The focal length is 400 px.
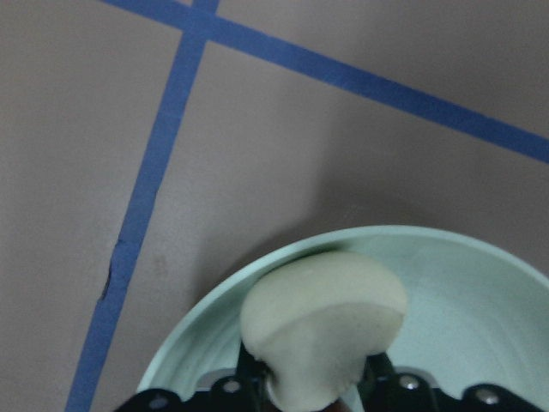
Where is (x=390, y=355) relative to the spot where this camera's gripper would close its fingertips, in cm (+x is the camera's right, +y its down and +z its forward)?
(3.7, 0.6, 1.0)

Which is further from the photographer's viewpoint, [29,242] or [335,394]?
[29,242]

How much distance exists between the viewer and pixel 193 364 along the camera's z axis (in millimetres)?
155

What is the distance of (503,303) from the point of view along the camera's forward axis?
16.3 centimetres

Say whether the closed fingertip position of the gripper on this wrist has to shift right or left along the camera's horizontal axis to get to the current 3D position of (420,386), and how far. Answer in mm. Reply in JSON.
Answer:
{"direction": "right", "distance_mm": 28}

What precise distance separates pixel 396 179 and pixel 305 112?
0.155 ft

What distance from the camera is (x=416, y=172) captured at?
0.546 feet

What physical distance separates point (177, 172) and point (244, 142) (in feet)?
0.097

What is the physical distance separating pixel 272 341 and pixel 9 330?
117 millimetres

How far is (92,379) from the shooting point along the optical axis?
16.7 cm

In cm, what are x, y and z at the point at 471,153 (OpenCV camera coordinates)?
(8.2, -2.2, 16.8)

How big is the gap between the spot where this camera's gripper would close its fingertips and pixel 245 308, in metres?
0.042

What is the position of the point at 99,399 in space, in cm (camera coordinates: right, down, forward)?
(-7.6, 8.3, 16.8)

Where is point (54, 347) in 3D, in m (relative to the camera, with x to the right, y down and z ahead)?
(-0.093, 0.059, 0.165)

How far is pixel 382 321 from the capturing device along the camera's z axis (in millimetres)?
128

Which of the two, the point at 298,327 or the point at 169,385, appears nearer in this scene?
the point at 298,327

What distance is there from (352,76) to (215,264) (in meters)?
0.096

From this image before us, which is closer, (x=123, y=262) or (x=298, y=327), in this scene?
(x=298, y=327)

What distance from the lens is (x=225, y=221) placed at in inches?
6.43

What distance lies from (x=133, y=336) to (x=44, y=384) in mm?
43

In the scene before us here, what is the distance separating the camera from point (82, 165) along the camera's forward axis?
0.159 m

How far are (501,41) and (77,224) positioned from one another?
190mm

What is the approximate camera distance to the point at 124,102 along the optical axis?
158mm

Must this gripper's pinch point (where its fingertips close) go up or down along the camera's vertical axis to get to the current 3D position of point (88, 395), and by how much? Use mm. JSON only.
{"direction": "down", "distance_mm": 22}

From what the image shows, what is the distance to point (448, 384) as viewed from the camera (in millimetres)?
174
